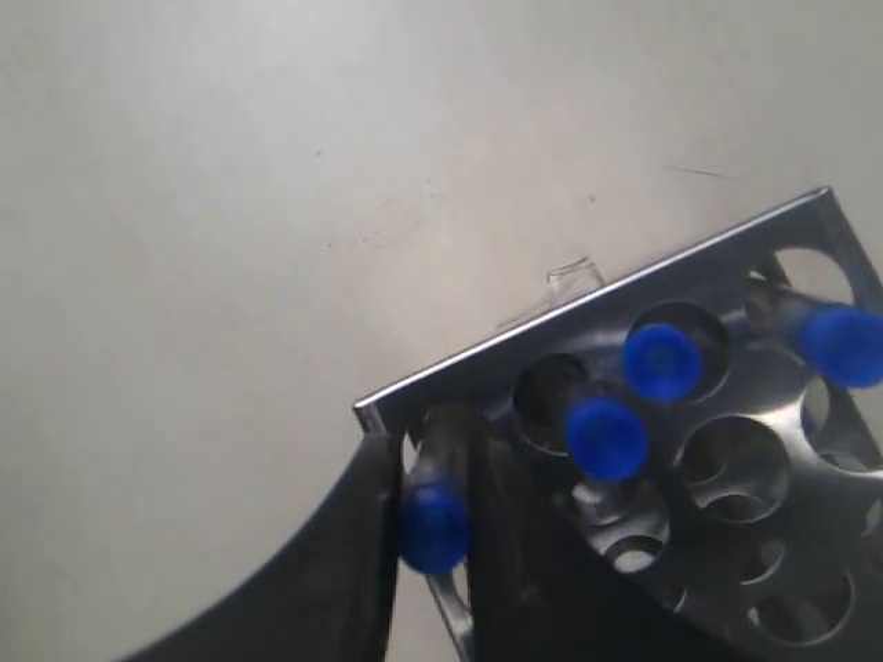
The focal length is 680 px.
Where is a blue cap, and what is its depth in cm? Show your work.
Location: (609, 444)
Edge pixels: (572, 406), (637, 470)
Size in pixels = √((637 - 572)² + (470 - 406)²) = 91 px
Actual size ≈ 1.4 cm
Depth = focal length × actual size / size in pixels = 680 × 1.4 / 91 = 10.5 cm
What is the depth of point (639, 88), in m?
0.229
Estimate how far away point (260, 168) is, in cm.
24.1
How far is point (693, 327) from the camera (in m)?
0.140
